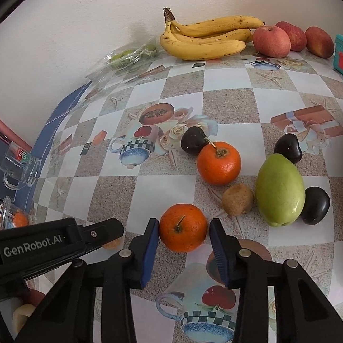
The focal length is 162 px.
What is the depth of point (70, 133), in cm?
28.1
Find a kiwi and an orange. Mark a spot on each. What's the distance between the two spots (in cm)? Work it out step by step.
Kiwi: at (238, 199), depth ≈ 11.0 cm
Orange: at (183, 228), depth ≈ 10.6 cm
Gap across the image ≈ 4.3 cm
Depth gap = 11.0 − 10.6 = 0.4 cm
Total distance = √(gap across the image² + depth gap²) = √(4.3² + 0.4²) = 4.3 cm
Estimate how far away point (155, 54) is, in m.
0.306
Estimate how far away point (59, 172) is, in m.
0.242
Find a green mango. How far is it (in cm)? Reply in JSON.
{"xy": [279, 190], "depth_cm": 9.0}
